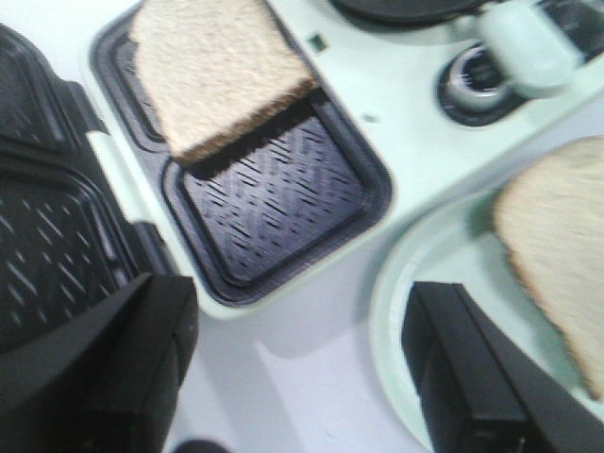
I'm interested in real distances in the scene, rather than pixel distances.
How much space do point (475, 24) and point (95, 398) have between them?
297 mm

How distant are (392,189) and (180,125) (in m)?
0.152

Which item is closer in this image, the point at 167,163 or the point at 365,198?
the point at 365,198

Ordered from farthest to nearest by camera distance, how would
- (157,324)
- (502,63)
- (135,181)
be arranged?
(135,181)
(502,63)
(157,324)

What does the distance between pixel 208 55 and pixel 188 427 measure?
0.888ft

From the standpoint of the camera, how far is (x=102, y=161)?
0.310 m

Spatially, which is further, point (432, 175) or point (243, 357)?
point (243, 357)

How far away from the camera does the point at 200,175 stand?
32.1 centimetres

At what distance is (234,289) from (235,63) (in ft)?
0.513

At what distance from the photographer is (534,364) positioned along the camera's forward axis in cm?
8.2

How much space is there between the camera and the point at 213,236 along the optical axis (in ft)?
1.012

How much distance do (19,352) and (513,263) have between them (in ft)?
0.914

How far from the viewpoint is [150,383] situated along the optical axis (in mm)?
78

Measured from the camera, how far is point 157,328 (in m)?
0.092

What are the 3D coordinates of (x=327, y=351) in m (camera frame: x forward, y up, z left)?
(0.332, -0.104, -0.017)

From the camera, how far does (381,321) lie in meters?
0.312

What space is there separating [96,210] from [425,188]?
198 mm

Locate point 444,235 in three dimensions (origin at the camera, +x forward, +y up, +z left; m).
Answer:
(0.325, -0.021, -0.100)

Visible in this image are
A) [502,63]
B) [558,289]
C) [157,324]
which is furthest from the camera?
[558,289]

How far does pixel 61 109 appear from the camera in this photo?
1.015ft

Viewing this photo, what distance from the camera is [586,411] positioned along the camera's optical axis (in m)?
0.071

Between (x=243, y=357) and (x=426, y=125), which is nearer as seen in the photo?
(x=426, y=125)

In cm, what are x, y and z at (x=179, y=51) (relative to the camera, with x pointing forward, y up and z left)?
(34.1, 11.3, 9.0)
